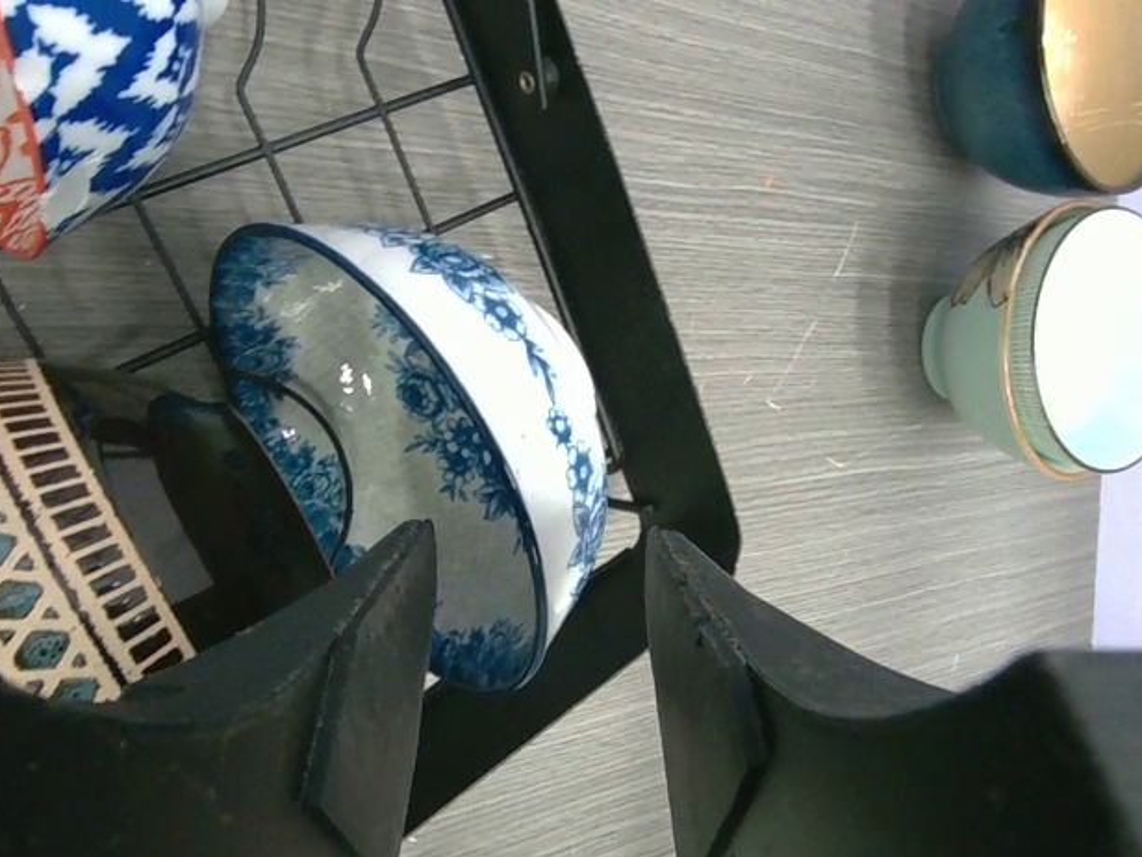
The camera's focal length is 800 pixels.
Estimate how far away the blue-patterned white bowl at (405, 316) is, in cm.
15.3
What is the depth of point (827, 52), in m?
0.343
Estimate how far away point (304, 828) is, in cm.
7.1
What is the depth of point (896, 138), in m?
0.369
